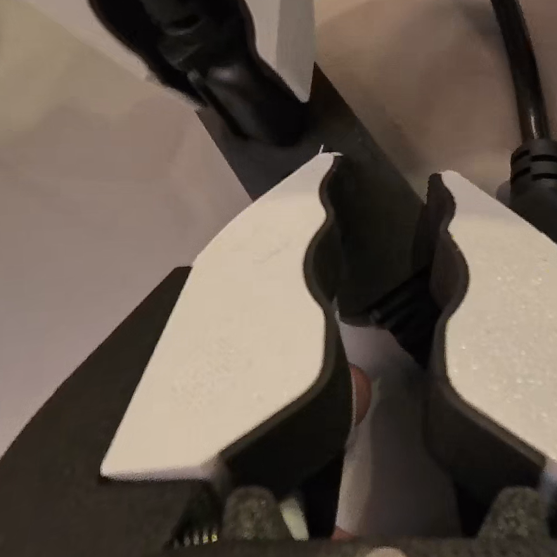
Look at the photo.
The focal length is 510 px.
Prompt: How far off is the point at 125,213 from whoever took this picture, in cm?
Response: 18.6 cm from the camera.

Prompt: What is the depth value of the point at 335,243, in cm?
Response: I'd say 10.8 cm.

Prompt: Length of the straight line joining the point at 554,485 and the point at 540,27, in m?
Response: I'd say 0.156 m.

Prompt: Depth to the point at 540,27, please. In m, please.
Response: Roughly 0.152 m.

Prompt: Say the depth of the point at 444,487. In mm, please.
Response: The depth is 136 mm.

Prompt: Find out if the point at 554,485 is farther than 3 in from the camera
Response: nope

